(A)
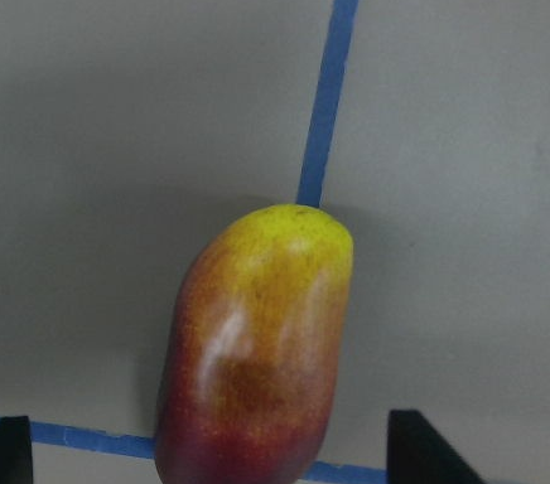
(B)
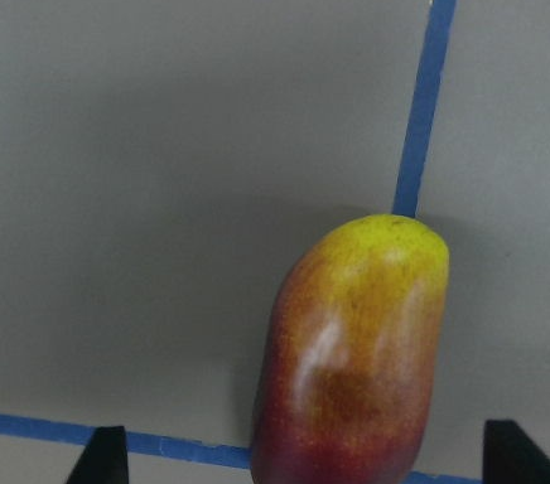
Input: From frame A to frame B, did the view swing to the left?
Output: Yes.
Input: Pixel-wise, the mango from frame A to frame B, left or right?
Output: Right.
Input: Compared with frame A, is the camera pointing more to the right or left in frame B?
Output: Left.
